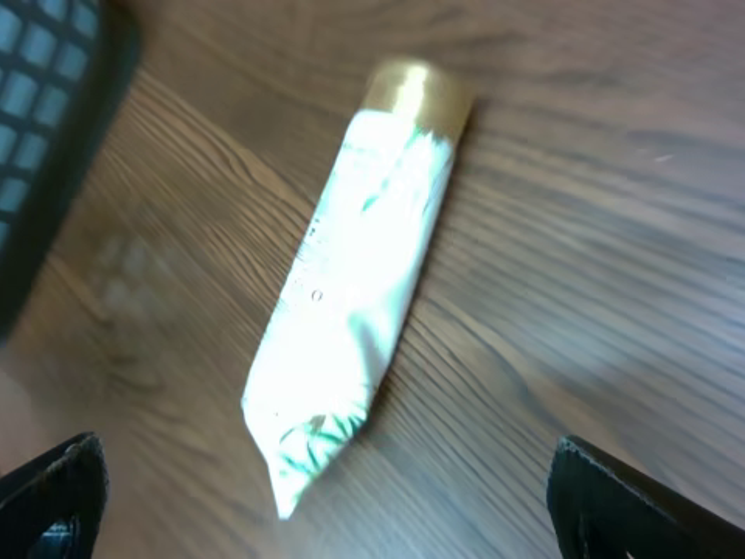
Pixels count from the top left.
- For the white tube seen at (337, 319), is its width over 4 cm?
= Yes
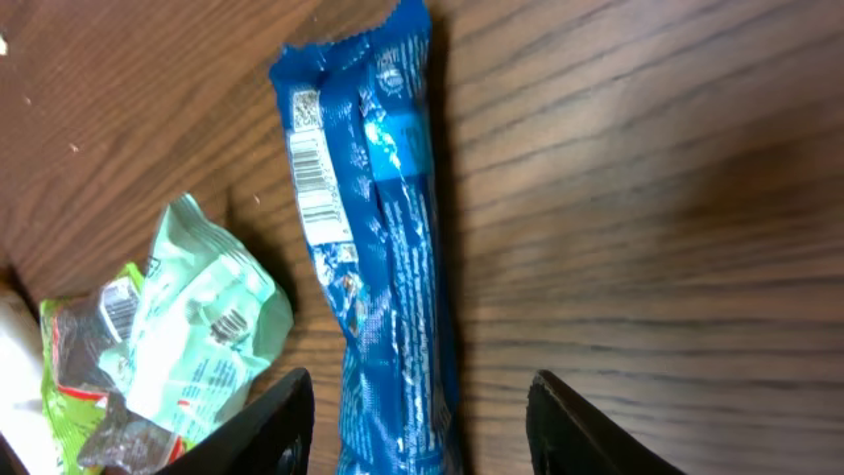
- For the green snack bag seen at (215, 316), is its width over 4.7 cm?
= Yes
